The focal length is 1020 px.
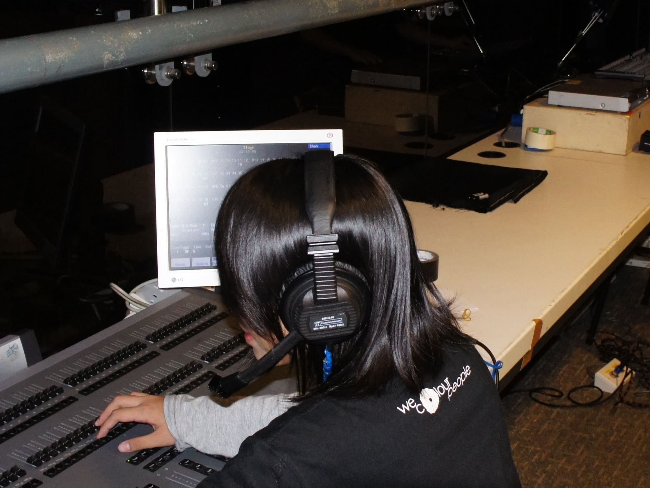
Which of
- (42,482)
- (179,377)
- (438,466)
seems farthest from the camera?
(179,377)

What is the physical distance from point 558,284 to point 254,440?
1.14 metres

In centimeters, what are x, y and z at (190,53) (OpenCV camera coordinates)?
(-23, -33, 181)

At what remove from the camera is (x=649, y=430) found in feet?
9.75

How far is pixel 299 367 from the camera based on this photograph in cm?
132

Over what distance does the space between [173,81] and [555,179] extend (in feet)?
4.32

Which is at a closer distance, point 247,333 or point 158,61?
point 247,333

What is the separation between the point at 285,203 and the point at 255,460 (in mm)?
274

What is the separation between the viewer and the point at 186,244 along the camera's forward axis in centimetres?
192

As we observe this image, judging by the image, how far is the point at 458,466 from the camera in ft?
3.83

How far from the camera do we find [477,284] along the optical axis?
209 cm

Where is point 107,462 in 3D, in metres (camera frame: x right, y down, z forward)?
(-0.29, 0.29, 1.43)

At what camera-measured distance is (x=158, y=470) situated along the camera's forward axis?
4.66 feet

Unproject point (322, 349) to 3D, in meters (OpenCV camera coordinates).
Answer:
(0.00, 0.12, 1.19)

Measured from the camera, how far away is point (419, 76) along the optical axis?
2873mm

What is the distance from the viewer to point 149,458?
1443 mm

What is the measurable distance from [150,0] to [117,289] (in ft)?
1.74

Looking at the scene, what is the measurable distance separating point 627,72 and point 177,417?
2.79 m

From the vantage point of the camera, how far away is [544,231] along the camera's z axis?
95.4 inches

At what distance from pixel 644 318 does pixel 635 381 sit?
1.81ft

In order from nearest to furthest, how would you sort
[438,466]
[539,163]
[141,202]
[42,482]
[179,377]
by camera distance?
[438,466] < [42,482] < [179,377] < [141,202] < [539,163]

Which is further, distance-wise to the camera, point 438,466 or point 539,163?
point 539,163
